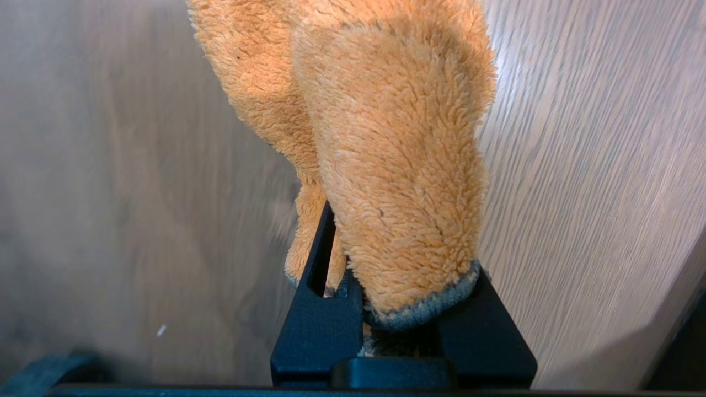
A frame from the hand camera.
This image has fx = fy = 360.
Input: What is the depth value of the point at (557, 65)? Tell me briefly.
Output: Around 302 millimetres.
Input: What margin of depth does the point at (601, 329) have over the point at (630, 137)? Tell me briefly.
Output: The point at (601, 329) is farther by 83 millimetres.
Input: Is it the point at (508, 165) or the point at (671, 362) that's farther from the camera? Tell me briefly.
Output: I think the point at (671, 362).
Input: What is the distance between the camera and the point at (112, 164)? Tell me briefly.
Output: Maybe 354 millimetres.
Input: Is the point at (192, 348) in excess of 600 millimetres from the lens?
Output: nope
